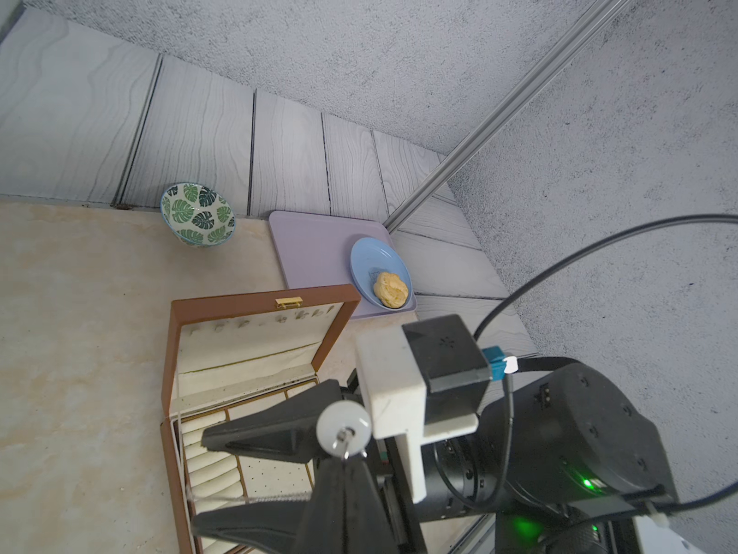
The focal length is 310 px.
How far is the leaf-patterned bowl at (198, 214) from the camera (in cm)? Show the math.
Physical size ≈ 10.5 cm
Edge pixels: (176, 235), (217, 194)
Apparent size = √((217 − 176)² + (235 − 194)²) = 58 px
Distance = focal length × physical size ÷ apparent size = 310 × 10.5 ÷ 58 = 56.1 cm
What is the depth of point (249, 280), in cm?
59.7
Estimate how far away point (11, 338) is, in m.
0.38
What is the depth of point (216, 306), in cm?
31.3
